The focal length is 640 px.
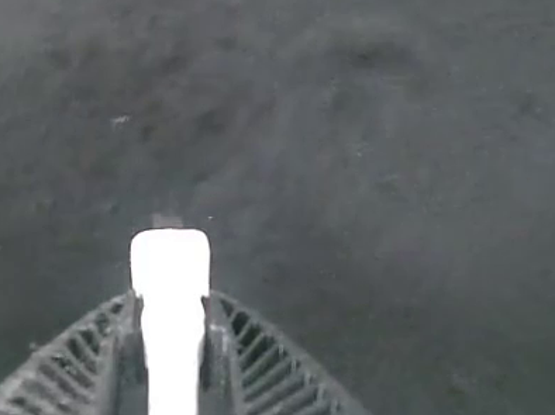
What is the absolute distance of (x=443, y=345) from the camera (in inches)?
6.61

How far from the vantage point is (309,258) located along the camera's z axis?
0.560 ft

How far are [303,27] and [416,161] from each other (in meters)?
0.048

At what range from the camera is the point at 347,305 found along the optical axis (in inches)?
6.65

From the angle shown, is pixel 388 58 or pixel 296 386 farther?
pixel 388 58

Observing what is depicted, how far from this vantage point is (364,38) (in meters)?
0.182

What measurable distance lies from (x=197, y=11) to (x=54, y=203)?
0.221ft

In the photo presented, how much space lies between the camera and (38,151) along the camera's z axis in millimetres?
173

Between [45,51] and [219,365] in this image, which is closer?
[219,365]

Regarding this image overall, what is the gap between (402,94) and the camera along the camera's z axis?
18.0cm

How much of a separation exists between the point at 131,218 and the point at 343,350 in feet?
0.217

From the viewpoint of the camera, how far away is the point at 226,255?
17.0 cm

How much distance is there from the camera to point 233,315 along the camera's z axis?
4.75 inches

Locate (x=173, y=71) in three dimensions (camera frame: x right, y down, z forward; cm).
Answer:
(-2.9, -3.8, 17.8)

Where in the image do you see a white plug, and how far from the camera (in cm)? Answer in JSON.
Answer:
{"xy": [169, 282], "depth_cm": 12.3}

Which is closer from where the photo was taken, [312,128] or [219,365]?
[219,365]

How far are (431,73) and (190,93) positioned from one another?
0.216 ft

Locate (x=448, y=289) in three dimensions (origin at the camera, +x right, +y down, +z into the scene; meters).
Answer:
(0.044, 0.021, 0.170)
